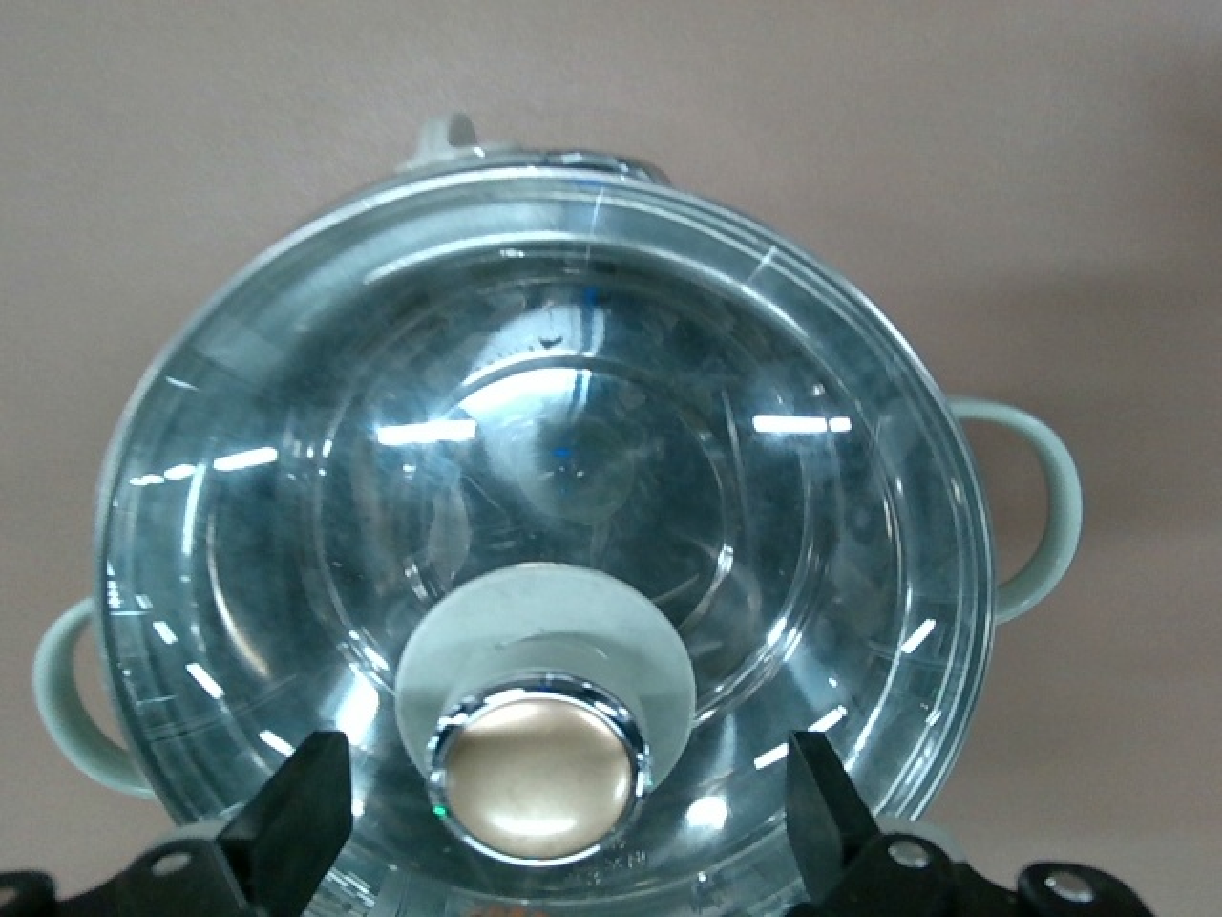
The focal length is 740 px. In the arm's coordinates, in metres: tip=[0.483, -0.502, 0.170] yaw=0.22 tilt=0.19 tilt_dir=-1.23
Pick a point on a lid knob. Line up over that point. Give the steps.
Lid knob: at (535, 768)
Where the gripper would land: (570, 746)
Gap right in the picture ~ -0.006 m
Gap up in the picture ~ 0.009 m (measured in the arm's xy plane; from this camera angle, the point appears below the landing spot)
Picture right, in the arm's axes = (cos(yaw), sin(yaw)) = (cos(0.22), sin(0.22)) = (0.976, 0.218)
Picture up, in the arm's axes = (-sin(yaw), cos(yaw)) = (-0.218, 0.976)
Move = gap right * picture right + gap up * picture up = -0.006 * (0.976, 0.218) + 0.009 * (-0.218, 0.976) = (-0.008, 0.007) m
Target = tip + move = (0.483, -0.502) + (-0.008, 0.007) = (0.475, -0.495) m
Length of the move = sqrt((-0.008)**2 + 0.007**2) = 0.011 m
Lined up before moving (within 0.02 m)? 0.011 < 0.02, so yes
